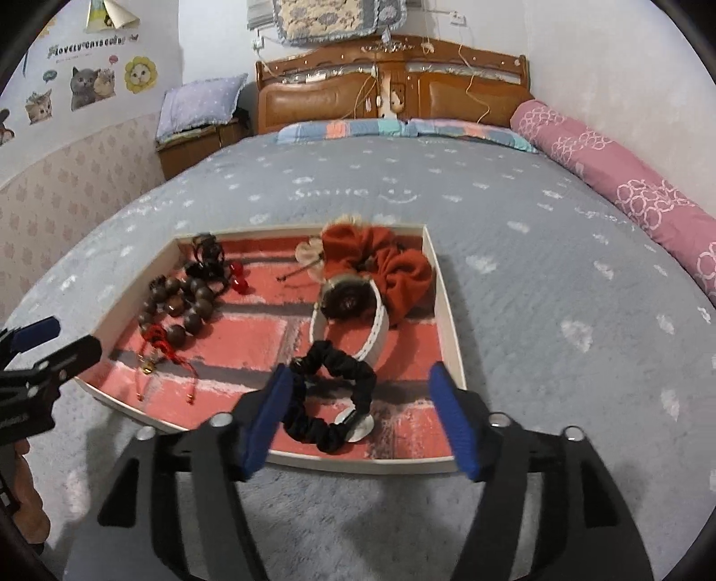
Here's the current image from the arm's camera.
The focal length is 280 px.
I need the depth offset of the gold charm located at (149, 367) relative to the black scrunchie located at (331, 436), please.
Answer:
4.6 cm
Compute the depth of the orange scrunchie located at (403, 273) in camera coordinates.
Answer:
22.6 cm
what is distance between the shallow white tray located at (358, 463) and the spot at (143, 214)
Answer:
77.4 cm
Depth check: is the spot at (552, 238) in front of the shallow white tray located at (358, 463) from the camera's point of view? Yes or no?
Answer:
no
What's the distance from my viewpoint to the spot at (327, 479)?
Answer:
13.2 cm
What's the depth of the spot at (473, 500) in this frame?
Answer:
11.4 cm
